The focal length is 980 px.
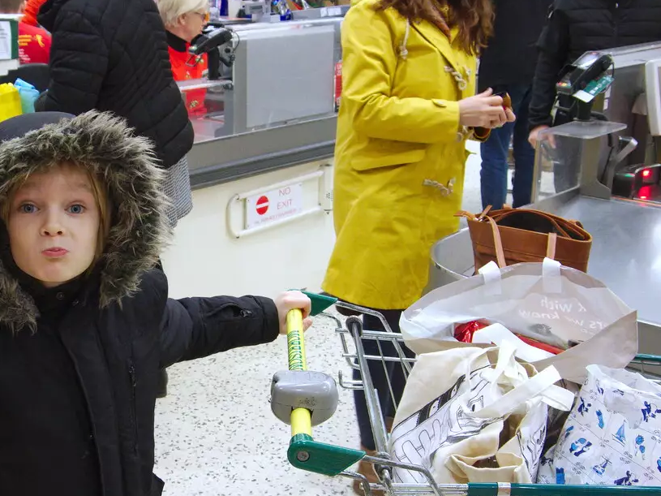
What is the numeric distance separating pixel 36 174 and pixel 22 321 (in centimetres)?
19

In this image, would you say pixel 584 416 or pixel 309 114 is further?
pixel 309 114

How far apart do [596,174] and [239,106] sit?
4.77 feet

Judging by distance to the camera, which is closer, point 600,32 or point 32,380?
point 32,380

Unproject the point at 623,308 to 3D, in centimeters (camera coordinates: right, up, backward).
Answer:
(48, -10, -171)

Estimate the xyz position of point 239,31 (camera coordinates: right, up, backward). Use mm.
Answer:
(-361, 854, -3891)

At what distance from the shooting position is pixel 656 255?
2514 millimetres

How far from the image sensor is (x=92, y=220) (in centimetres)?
130

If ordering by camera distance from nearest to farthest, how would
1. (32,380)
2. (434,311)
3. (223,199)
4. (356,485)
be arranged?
(32,380)
(434,311)
(356,485)
(223,199)

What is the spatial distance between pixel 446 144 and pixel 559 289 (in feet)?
3.13

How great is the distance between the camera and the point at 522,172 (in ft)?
17.9

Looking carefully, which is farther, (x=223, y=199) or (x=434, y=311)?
(x=223, y=199)

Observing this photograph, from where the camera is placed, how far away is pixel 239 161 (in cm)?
385

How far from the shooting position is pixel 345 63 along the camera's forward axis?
102 inches

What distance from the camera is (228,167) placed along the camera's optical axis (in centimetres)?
380

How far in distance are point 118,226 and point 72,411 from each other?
0.26 metres

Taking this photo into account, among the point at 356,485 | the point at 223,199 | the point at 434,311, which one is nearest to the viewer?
the point at 434,311

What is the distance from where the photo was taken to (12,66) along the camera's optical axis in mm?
3773

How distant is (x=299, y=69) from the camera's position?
4.12 meters

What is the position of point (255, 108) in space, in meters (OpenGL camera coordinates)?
(-0.30, 0.56, -3.95)

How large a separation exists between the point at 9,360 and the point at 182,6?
2.69m

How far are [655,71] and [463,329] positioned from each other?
70.1 inches

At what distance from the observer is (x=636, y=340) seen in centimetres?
159
